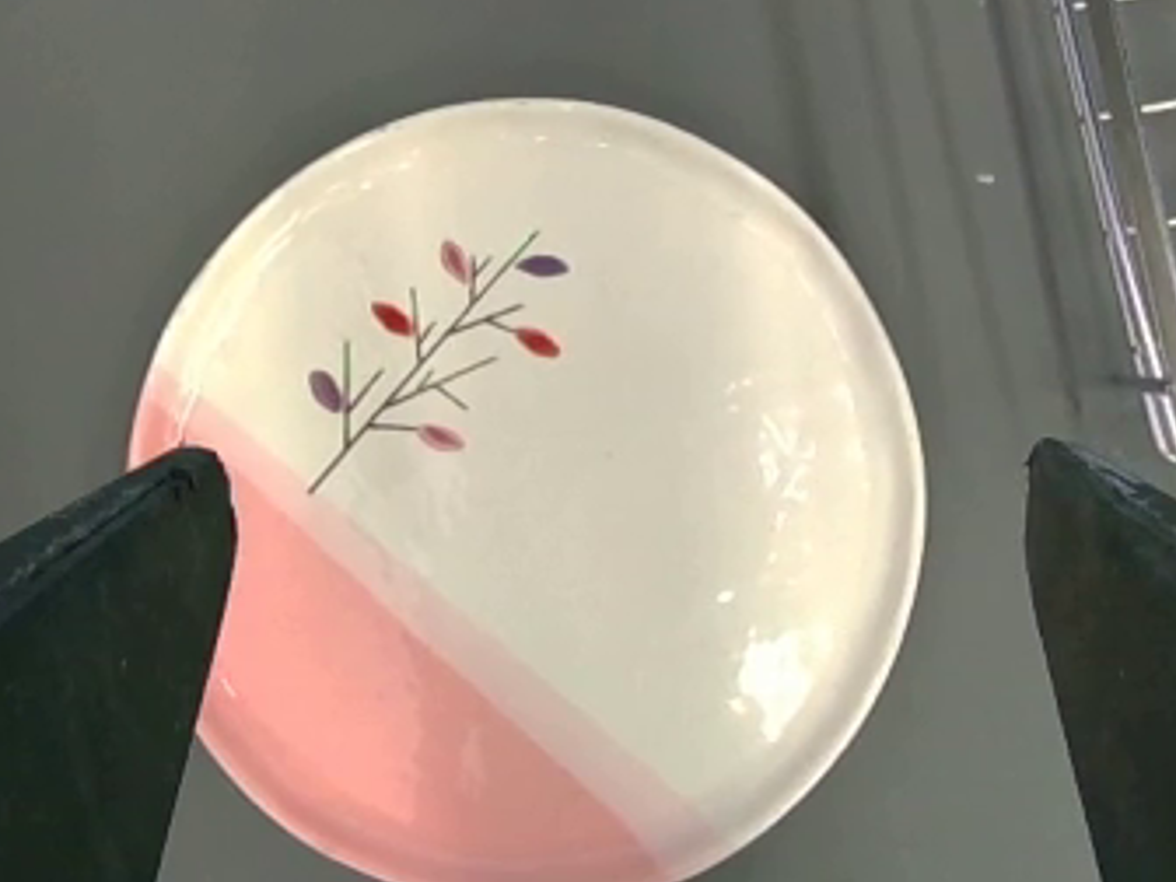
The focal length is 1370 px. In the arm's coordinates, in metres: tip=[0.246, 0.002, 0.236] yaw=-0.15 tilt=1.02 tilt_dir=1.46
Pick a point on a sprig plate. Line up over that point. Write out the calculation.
Sprig plate: pixel (526, 600)
Spot straight below the gripper: (684, 496)
Gap right in the image ≈ -0.042 m
Gap up in the image ≈ -0.027 m
Image right, in the arm's axes = (cos(yaw), sin(yaw)) = (cos(-0.15), sin(-0.15)) = (0.989, -0.149)
Image up, in the arm's axes = (-sin(yaw), cos(yaw)) = (0.149, 0.989)
Move = gap right · image right + gap up · image up = -0.042 · (0.989, -0.149) + (-0.027) · (0.149, 0.989) = (-0.046, -0.020) m
Target = tip + move = (0.246, 0.002) + (-0.046, -0.020) = (0.200, -0.018) m
Distance to move = √((-0.046)² + (-0.020)²) = 0.050 m
Already lined up (within 0.02 m)? 0.050 ≥ 0.02, so no
